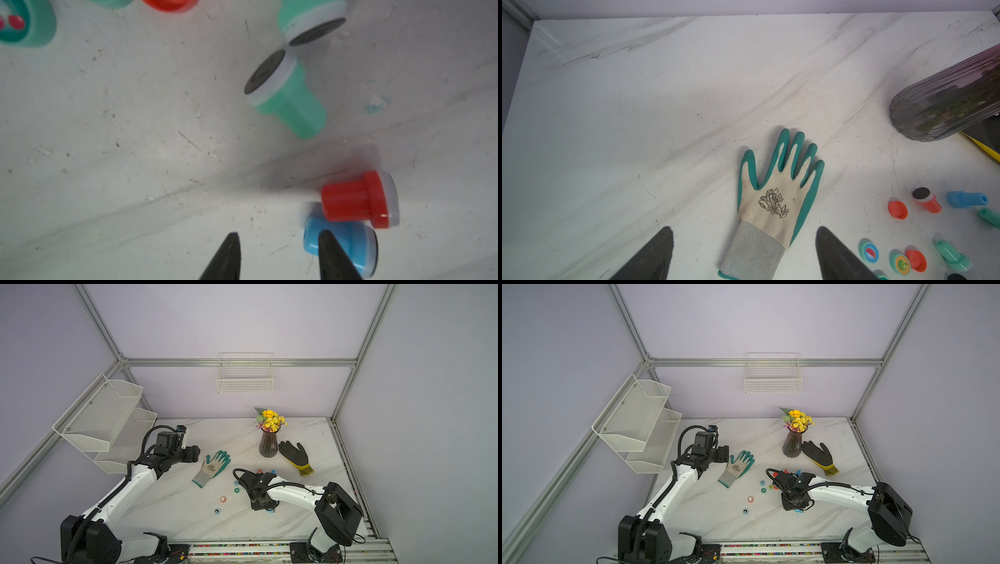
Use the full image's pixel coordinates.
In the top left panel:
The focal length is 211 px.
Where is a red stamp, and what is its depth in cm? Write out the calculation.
Location: (359, 199)
Edge pixels: (321, 204), (397, 197)
Size in the image = √((397 − 321)² + (204 − 197)²) = 76 px
Real size ≈ 3.6 cm
Depth = focal length × real size / size in the image = 211 × 3.6 / 76 = 10.0 cm
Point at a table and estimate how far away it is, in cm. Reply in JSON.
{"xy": [110, 166], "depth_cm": 11.4}
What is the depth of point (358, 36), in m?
0.098
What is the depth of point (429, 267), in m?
0.142
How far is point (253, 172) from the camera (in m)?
0.117
